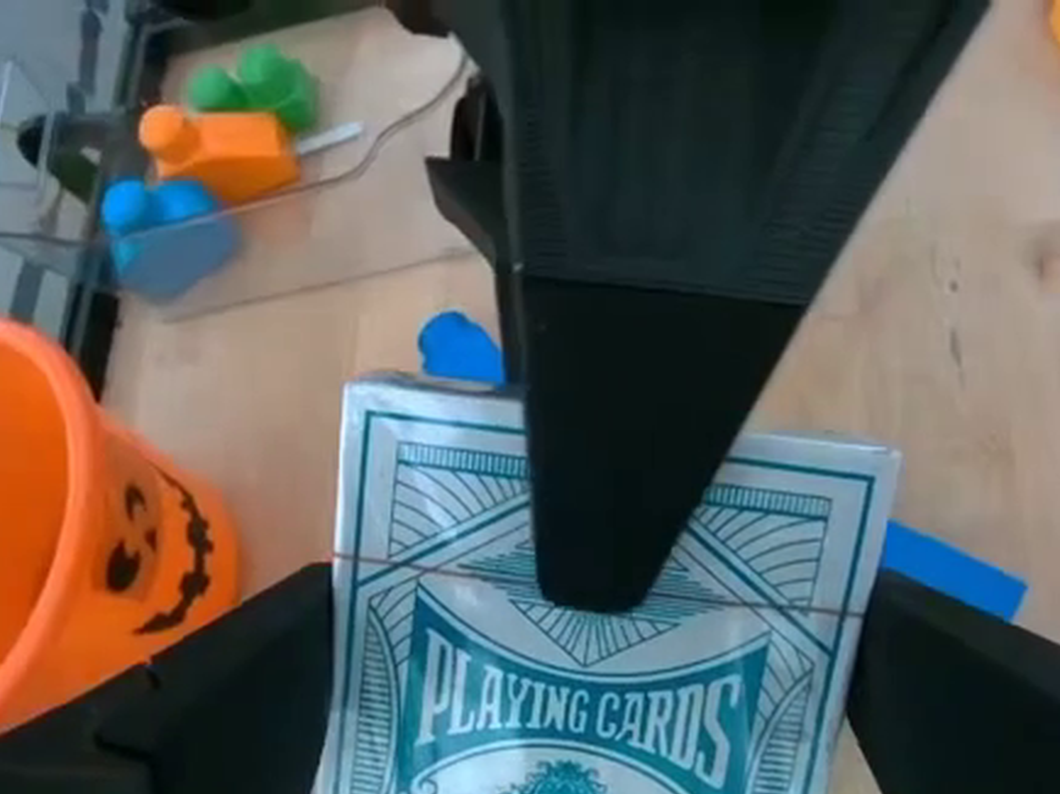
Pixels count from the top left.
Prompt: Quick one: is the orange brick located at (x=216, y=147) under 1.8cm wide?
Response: No

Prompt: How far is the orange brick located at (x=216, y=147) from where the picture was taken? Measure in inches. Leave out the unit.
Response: 16.4

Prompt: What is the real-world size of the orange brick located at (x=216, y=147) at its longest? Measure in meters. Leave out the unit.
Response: 0.075

